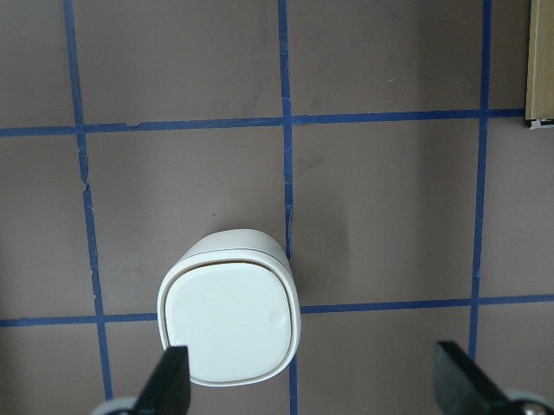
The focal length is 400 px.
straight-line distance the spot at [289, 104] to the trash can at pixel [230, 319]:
9.8 in.
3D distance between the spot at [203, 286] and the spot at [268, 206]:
6.2 in.
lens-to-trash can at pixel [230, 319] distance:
14.2 in.
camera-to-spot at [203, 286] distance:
13.9 in.
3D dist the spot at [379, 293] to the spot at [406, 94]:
9.7 in.
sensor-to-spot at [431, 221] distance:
19.4 in.
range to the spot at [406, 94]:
18.4 in.
